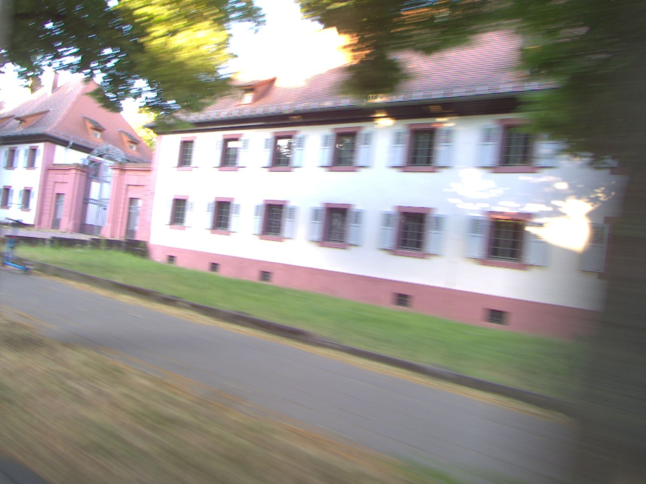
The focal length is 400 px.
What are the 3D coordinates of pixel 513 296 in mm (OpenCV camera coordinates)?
(6056, 1676, 12999)

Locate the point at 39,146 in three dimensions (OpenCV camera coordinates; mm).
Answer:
(-20443, -6664, 27837)

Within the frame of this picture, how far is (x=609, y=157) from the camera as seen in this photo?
1.50 meters

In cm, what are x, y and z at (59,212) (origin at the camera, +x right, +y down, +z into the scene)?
(-1858, -201, 2721)

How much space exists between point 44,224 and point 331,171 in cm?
2267

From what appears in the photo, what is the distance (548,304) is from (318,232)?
835 cm

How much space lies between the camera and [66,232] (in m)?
25.2

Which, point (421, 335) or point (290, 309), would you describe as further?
point (290, 309)

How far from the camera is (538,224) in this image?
42.1ft

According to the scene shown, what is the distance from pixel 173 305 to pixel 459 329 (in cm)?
649

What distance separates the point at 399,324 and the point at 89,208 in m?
29.3

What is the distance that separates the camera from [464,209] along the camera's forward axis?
1388cm

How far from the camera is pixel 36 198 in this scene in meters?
27.4

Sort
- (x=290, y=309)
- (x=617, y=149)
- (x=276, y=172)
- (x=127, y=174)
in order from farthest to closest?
(x=127, y=174) → (x=276, y=172) → (x=290, y=309) → (x=617, y=149)

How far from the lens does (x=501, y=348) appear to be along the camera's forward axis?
7601 millimetres

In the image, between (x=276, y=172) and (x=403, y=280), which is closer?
(x=403, y=280)

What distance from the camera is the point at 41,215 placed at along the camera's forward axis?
2717 centimetres

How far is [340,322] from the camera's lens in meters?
8.41

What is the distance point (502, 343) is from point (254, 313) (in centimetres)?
504

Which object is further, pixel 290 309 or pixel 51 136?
pixel 51 136

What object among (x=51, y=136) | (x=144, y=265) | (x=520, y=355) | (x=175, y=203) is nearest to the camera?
(x=520, y=355)

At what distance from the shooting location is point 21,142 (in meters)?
28.7

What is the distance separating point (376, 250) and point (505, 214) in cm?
449
